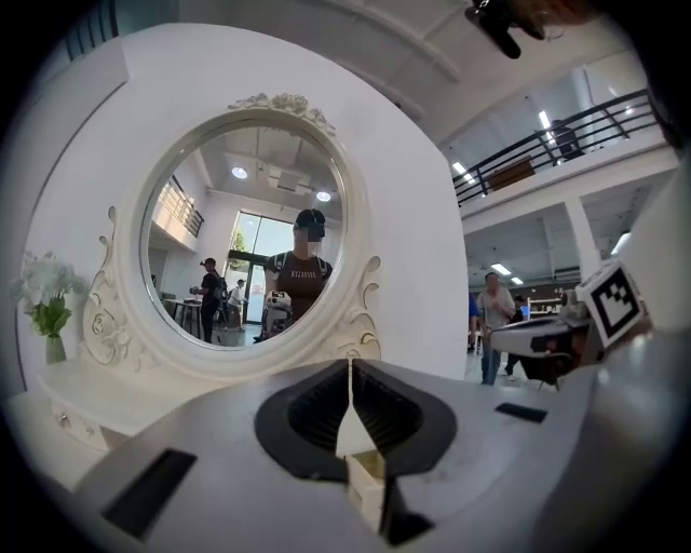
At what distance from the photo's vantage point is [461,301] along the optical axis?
631 millimetres

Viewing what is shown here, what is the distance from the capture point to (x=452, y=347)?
1.843 ft

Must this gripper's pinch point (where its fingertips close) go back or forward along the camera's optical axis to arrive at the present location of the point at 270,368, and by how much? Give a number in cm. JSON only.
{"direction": "forward", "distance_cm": 13.0}

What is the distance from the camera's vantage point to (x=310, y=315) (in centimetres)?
28.9

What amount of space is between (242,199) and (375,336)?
41.9 centimetres

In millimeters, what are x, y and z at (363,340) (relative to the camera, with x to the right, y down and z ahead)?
(33, 137, 335)

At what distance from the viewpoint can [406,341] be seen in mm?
445

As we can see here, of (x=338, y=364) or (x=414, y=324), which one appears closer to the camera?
(x=338, y=364)

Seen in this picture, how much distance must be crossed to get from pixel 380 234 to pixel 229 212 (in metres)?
0.375

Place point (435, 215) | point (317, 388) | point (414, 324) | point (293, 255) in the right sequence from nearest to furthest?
point (317, 388)
point (293, 255)
point (414, 324)
point (435, 215)

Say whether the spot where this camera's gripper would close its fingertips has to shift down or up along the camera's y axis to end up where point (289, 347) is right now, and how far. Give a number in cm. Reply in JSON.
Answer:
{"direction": "down", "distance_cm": 6.8}

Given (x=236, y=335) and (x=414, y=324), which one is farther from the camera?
(x=414, y=324)

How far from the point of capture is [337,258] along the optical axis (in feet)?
1.126

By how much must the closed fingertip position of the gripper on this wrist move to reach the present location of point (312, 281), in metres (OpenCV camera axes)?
(-0.078, -0.045, 0.210)

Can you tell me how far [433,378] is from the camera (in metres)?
0.070

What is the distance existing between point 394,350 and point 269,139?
26.36 inches

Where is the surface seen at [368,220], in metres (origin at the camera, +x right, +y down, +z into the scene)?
(0.049, -0.133, 0.371)

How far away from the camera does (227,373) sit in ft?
0.680

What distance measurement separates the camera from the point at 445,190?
0.721 m

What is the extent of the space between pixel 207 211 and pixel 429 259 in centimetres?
64.5

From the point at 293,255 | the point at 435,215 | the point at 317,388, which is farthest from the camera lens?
the point at 435,215

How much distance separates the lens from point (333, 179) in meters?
0.383

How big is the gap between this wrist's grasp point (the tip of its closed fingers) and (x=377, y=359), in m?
0.270

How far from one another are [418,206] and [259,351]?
0.649 m

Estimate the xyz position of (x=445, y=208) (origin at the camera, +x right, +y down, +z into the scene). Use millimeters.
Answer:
(464, -325, 675)

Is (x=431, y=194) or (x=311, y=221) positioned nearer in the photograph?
(x=311, y=221)

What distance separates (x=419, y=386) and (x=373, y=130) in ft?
2.564
